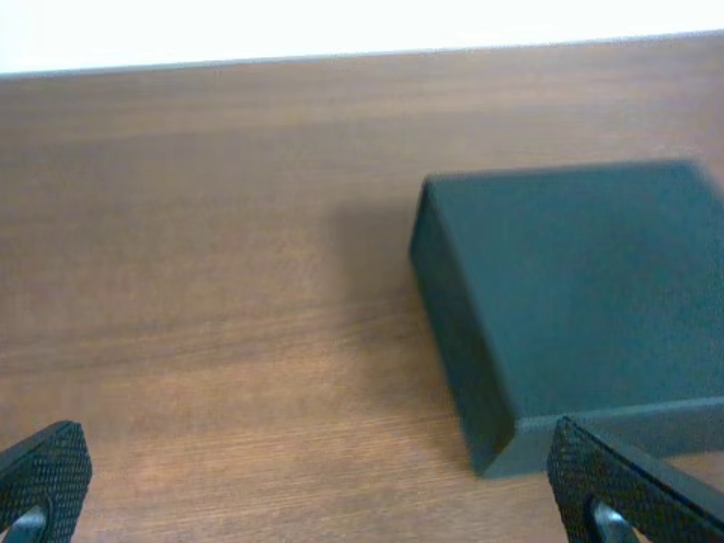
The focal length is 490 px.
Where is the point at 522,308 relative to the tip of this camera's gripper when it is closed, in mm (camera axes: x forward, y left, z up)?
(183, -97, 13)

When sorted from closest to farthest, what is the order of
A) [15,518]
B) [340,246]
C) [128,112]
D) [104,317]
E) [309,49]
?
[15,518]
[104,317]
[340,246]
[128,112]
[309,49]

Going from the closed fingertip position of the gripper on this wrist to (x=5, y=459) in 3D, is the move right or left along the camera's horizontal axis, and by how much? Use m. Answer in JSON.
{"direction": "left", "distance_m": 0.046}

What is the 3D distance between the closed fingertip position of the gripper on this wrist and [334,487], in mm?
216

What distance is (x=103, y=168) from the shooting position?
1.468 feet

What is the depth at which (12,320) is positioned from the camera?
0.338 metres

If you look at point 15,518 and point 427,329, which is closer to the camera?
point 15,518

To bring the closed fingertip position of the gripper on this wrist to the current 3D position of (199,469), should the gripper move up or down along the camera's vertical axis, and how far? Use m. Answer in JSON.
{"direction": "down", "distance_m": 0.086}

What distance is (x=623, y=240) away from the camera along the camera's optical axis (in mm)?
318

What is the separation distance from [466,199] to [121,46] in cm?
47.3

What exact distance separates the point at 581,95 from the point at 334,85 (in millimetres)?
285

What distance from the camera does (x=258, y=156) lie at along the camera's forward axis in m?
0.475

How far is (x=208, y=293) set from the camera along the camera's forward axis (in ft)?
1.210

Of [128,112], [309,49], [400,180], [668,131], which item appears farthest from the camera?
[309,49]

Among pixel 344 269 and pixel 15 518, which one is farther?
pixel 344 269

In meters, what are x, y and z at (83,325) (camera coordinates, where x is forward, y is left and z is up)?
(0.341, 0.203, -0.039)

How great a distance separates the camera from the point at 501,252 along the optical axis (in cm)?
30.3

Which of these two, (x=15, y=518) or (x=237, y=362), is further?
(x=237, y=362)

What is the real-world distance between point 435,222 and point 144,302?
0.222 metres

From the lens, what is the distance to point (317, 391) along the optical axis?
32.7 cm

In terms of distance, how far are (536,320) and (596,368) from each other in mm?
37

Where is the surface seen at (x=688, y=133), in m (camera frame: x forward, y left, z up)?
(0.549, -0.348, 0.147)

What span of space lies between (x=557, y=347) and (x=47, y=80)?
1.958ft

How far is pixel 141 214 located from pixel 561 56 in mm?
546

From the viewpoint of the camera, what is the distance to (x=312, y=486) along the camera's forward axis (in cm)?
28.9

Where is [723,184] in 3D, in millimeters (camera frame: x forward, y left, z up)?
(496, -346, 83)

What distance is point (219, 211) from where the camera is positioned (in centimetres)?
42.3
